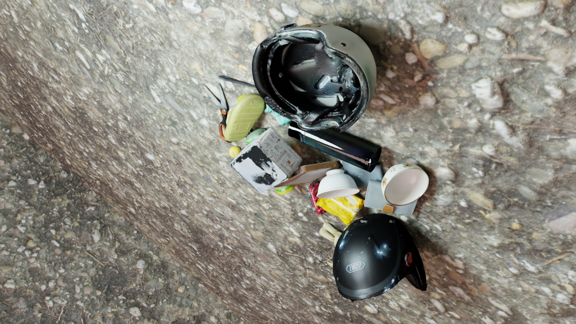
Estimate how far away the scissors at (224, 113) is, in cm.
131.5
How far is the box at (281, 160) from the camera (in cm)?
115.9
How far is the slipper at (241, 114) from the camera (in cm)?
120.8
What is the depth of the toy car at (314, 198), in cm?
129.0
